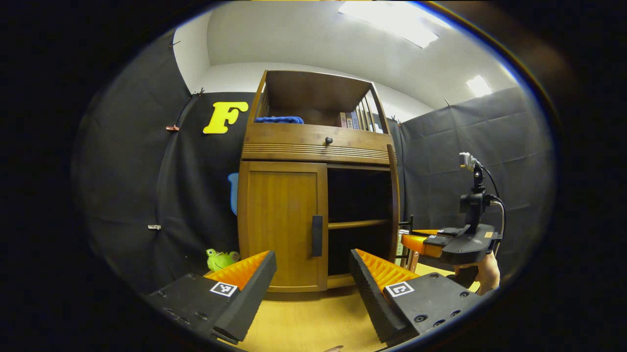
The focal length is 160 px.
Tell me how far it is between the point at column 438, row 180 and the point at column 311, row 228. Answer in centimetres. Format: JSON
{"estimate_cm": 116.7}
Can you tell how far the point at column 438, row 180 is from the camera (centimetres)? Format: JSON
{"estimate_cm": 98.8}
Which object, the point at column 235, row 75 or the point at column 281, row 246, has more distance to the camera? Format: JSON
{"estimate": "point at column 235, row 75"}
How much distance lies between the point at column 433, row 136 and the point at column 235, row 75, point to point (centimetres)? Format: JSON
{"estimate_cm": 239.0}
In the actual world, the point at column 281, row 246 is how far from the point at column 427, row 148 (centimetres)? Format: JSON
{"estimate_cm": 140.8}
